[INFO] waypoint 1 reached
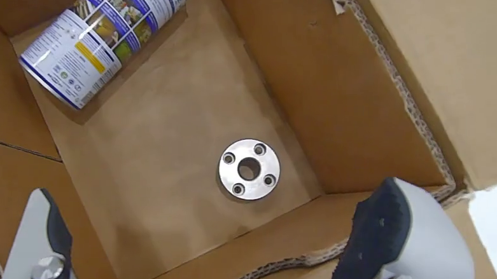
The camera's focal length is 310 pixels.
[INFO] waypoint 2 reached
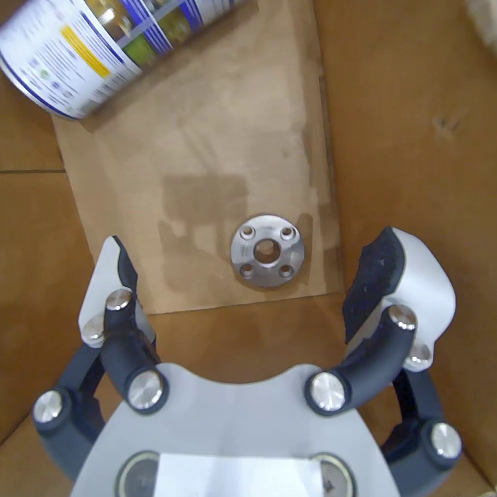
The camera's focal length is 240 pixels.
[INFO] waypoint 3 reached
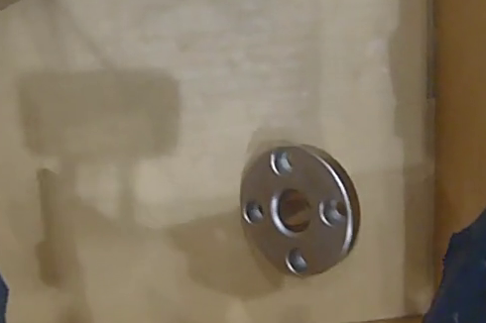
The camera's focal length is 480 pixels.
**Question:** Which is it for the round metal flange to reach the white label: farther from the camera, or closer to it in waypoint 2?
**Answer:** closer

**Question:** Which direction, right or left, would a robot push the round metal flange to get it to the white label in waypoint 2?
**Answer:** left

